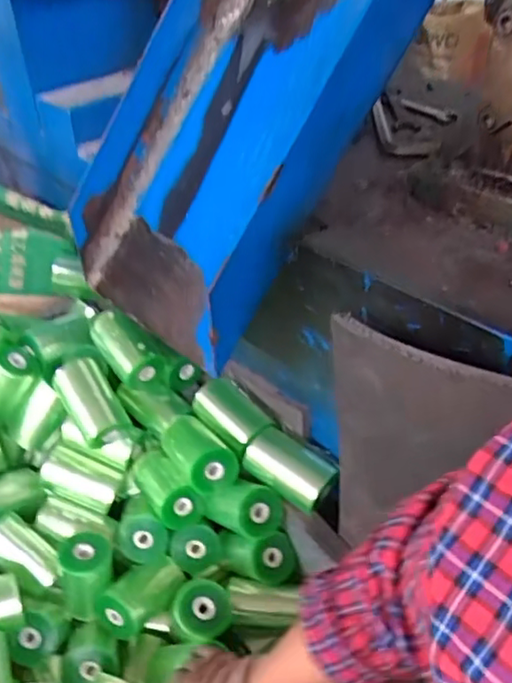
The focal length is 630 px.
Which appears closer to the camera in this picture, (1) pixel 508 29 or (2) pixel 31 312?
(1) pixel 508 29

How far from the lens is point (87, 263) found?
0.89 metres

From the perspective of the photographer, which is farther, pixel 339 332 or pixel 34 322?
pixel 34 322

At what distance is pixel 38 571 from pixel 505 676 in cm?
70.3

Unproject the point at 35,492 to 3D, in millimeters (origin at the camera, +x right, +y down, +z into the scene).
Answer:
(-322, 220, 873)

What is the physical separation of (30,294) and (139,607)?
0.57 m

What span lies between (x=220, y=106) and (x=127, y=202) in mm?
178

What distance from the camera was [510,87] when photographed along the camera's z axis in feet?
2.02

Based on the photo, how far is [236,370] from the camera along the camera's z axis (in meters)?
0.86

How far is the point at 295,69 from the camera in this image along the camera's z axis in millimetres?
804

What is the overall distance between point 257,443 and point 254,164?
33.8 cm

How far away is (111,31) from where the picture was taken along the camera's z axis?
113.2cm

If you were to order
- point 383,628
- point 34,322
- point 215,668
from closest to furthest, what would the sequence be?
point 383,628
point 215,668
point 34,322

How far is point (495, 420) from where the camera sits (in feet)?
1.61

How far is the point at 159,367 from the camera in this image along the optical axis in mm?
884

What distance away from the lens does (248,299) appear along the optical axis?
69.5 cm

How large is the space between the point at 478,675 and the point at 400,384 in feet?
1.17

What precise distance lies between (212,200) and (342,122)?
181mm

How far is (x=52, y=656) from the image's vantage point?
0.76 meters

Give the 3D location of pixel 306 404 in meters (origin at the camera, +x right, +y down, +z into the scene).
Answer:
(0.061, 0.082, 0.798)

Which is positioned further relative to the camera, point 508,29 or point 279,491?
point 279,491

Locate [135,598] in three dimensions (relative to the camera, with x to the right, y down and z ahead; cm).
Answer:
(-15.2, 32.5, 75.5)

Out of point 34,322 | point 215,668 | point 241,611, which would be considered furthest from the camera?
point 34,322
